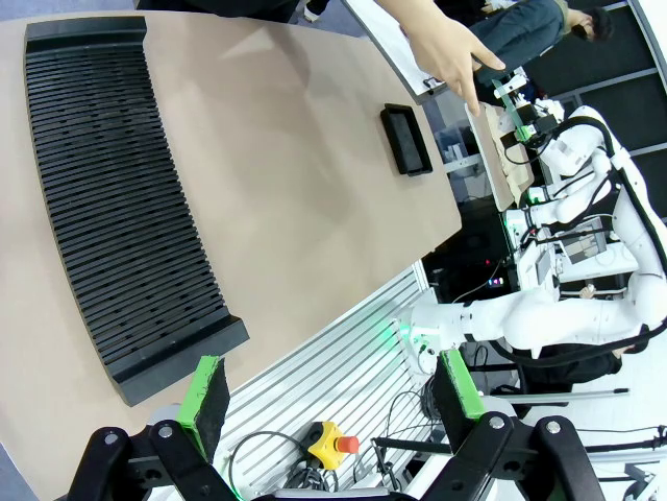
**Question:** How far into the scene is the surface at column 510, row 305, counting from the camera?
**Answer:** Looks like 90.6 centimeters.

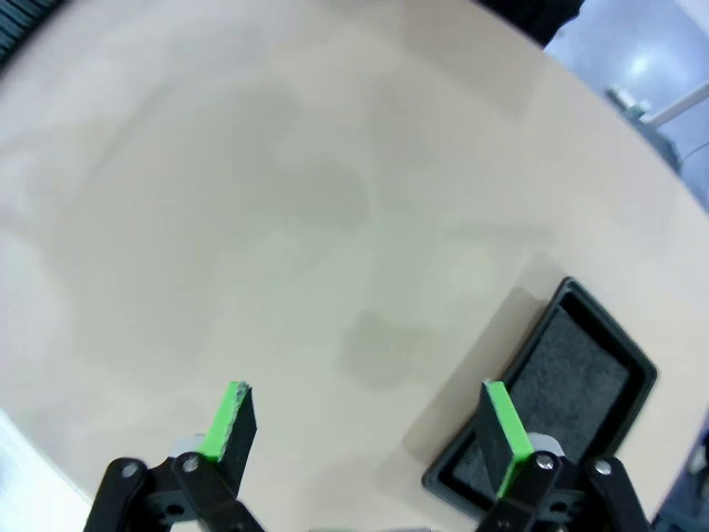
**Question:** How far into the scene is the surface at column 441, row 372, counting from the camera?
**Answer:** Looks like 28.7 centimeters.

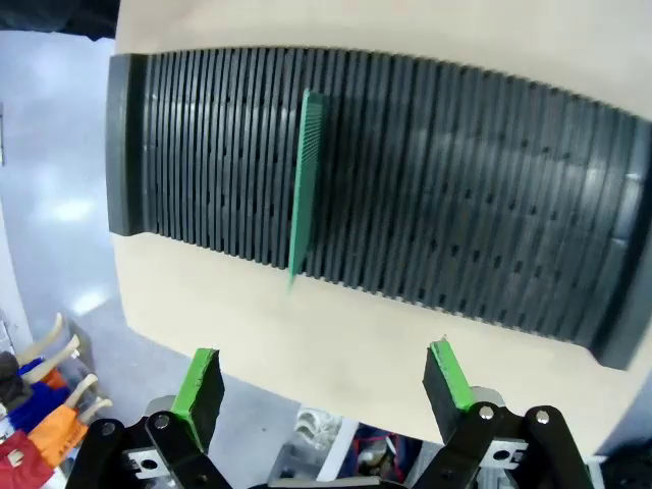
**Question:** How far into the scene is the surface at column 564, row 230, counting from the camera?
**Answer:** Looks like 21.7 centimeters.

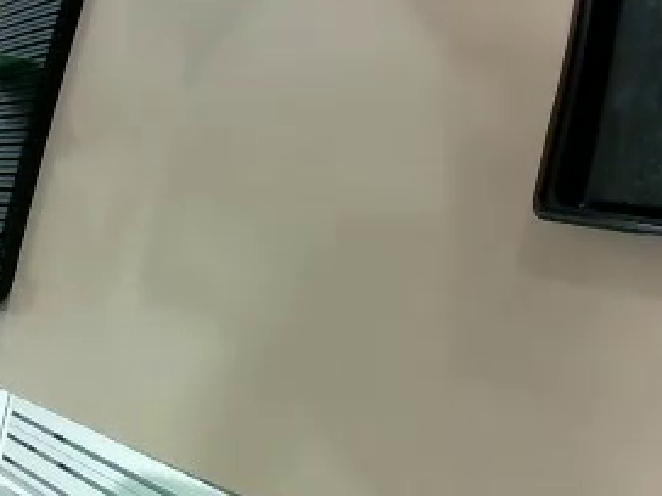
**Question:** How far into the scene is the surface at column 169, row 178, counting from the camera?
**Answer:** Looks like 69.5 centimeters.

